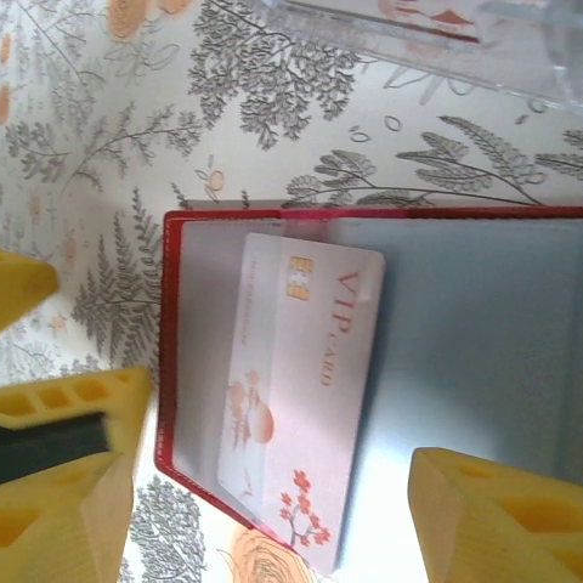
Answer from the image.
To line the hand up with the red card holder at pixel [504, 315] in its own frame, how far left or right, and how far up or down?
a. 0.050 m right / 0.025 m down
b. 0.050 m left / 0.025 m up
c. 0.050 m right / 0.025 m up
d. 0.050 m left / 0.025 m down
c.
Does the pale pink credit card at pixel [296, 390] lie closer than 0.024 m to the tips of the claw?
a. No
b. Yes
a.
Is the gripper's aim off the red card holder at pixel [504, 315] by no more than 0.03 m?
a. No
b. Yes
a.
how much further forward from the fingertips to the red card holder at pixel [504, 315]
0.019 m.
